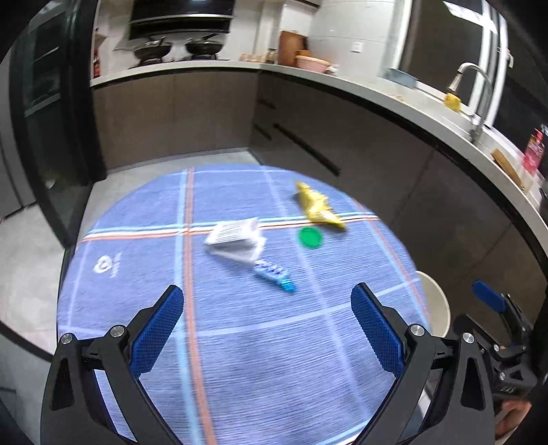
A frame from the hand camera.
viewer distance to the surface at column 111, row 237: 0.26 m
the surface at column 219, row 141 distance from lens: 1.60 m
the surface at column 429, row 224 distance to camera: 0.55 m
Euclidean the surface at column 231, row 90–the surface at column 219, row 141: 0.44 m
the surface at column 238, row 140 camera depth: 1.66 m
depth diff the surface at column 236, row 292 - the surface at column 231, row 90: -1.08 m
